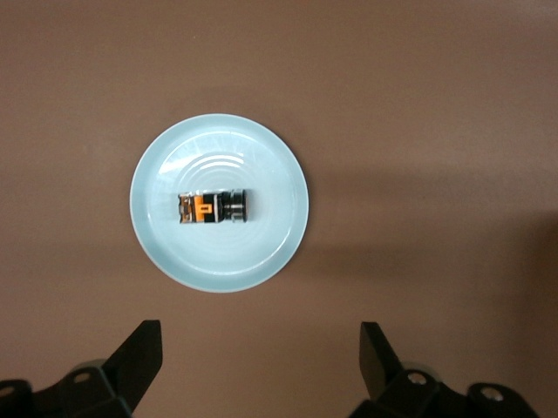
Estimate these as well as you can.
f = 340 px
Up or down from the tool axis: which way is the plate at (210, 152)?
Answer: It's up in the gripper's frame.
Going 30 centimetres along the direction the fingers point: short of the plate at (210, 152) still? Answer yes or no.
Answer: no
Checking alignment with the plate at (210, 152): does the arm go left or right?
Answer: That's left.
